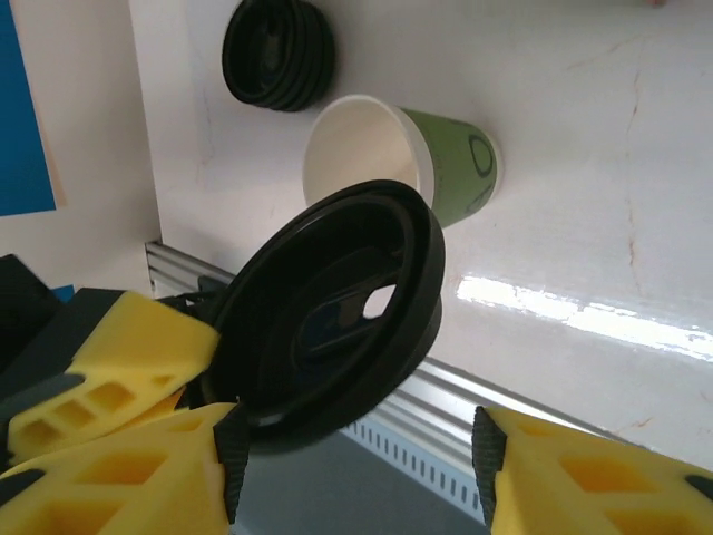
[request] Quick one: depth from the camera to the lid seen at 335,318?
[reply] 0.152 metres.
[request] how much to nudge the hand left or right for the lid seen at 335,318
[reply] 0.008 metres to the left.
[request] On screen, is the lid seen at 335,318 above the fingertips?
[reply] Yes.
